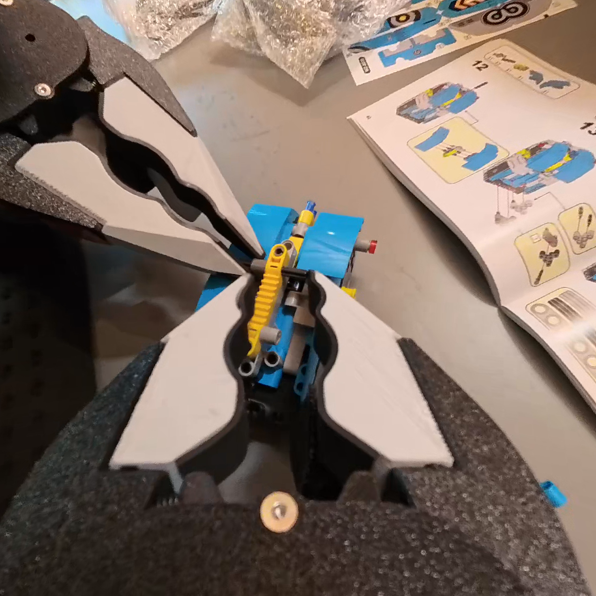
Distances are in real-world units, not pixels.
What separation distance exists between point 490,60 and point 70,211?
301mm

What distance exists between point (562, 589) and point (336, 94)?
31.1 centimetres

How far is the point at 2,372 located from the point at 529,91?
0.408 meters

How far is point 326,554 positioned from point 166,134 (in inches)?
6.47

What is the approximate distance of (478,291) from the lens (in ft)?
0.636

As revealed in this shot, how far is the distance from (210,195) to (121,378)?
96 mm

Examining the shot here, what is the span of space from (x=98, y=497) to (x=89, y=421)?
0.74 inches

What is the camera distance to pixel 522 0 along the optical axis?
10.69 inches

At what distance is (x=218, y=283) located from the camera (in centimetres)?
16.0

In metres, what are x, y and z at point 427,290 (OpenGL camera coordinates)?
(0.079, 0.004, -0.199)

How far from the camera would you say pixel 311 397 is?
0.138 meters

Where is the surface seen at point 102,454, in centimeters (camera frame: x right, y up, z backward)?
(-4.0, -3.2, -6.1)

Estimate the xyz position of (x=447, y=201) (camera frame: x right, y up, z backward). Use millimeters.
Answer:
(91, 59, -202)

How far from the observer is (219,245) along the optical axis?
0.471 feet

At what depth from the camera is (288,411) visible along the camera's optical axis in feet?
0.486

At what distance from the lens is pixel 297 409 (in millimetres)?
148

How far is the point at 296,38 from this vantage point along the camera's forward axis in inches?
10.28

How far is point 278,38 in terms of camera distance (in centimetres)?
27.1
